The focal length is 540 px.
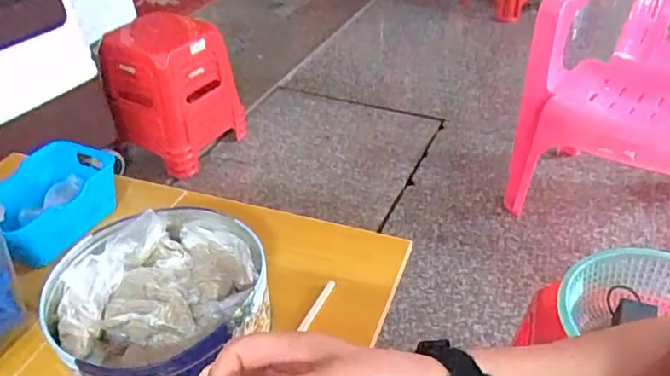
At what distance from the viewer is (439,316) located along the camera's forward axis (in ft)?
3.598

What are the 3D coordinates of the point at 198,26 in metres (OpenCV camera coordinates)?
(-0.359, -0.423, 1.447)

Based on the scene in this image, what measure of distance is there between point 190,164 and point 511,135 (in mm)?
897

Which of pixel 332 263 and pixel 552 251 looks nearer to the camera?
pixel 332 263

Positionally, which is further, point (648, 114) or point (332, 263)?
point (648, 114)

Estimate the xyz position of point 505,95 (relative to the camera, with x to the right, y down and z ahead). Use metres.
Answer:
(0.541, -0.295, 1.747)

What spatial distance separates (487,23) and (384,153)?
112.0 centimetres

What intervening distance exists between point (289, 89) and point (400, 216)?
2.213ft

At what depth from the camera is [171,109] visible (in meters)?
1.395

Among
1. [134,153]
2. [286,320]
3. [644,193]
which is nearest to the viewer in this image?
[286,320]

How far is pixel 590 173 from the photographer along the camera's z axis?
139.5cm

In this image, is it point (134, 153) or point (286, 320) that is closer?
point (286, 320)

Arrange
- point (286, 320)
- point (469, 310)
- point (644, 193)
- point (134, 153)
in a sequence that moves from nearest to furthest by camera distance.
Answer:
point (286, 320) < point (469, 310) < point (644, 193) < point (134, 153)

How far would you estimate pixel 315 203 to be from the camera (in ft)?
4.536

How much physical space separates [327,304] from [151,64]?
96.6cm

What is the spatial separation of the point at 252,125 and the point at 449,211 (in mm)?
653

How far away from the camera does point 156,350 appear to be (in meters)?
0.460

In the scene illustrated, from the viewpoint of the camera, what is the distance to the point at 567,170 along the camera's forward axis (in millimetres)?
1411

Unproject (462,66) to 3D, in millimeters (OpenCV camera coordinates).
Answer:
(429, -409, 1853)

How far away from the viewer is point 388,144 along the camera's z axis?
1567 millimetres

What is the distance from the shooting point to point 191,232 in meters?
0.561

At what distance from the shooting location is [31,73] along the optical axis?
1165mm

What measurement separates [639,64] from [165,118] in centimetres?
111.6
